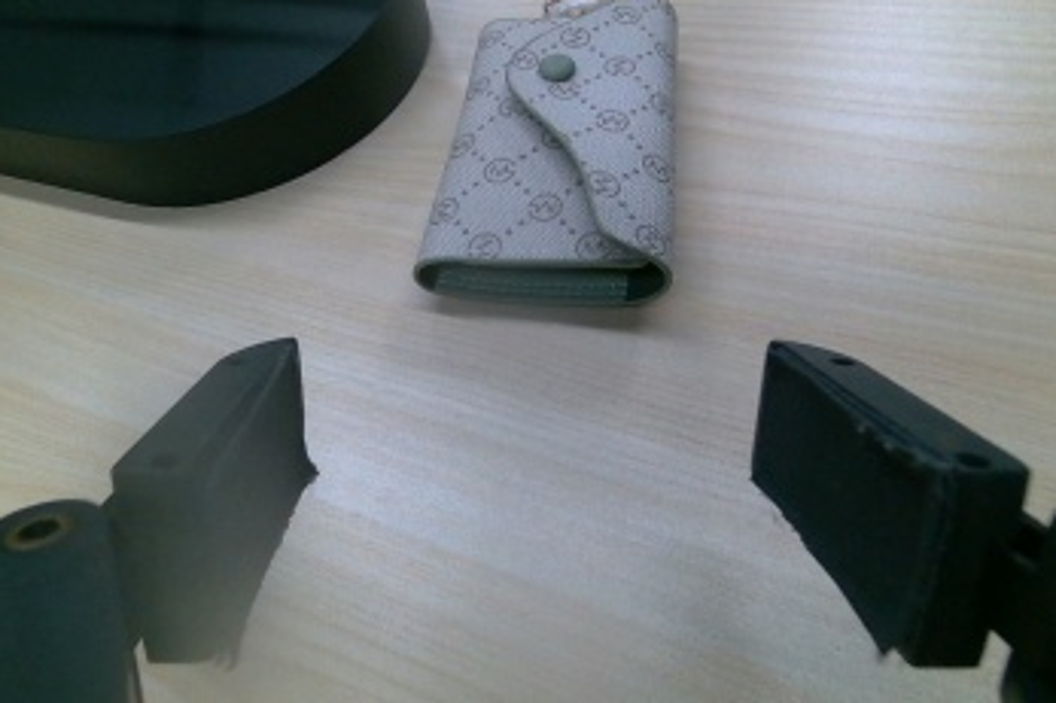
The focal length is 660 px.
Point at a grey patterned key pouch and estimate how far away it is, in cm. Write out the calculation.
Position in the image: (549, 226)
Edge pixels: (453, 143), (672, 147)
Size in the image = √((672 − 453)² + (147 − 143)²) = 219 px
Physical size ≈ 5.9 cm
Distance from the camera = focal length × physical size / size in the image = 660 × 5.9 / 219 = 17.8 cm
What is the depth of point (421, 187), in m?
0.207
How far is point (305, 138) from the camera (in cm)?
20.9
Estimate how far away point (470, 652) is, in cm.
13.4
